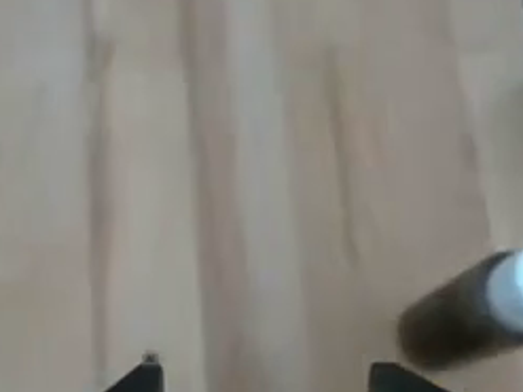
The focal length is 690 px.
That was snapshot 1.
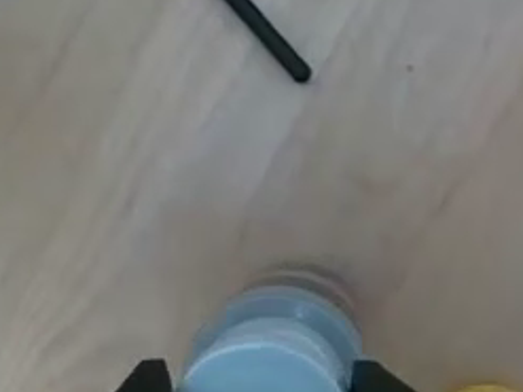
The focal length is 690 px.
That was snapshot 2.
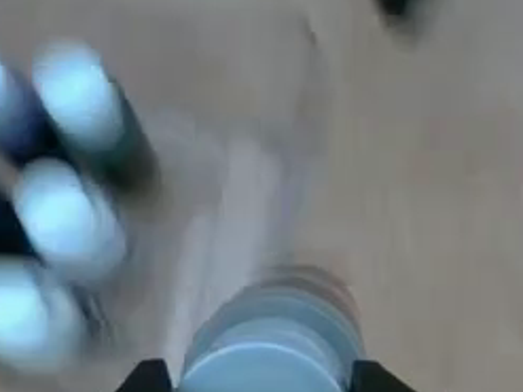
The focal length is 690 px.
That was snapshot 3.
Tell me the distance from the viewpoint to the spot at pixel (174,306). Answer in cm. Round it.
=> It's about 33 centimetres away.
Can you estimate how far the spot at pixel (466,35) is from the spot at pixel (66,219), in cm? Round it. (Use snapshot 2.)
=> approx 12 centimetres
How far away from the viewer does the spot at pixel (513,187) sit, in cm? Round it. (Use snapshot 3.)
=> The spot at pixel (513,187) sits about 34 centimetres away.
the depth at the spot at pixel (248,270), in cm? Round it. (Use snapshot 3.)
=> The camera is 33 centimetres from the spot at pixel (248,270).
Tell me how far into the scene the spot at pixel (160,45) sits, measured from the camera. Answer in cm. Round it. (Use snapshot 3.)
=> Depth: 36 centimetres.
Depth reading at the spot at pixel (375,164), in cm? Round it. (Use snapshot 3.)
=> Roughly 34 centimetres.
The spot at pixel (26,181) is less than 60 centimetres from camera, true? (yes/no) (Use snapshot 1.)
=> Yes
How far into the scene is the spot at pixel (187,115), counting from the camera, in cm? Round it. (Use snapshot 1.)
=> Its depth is about 33 centimetres.
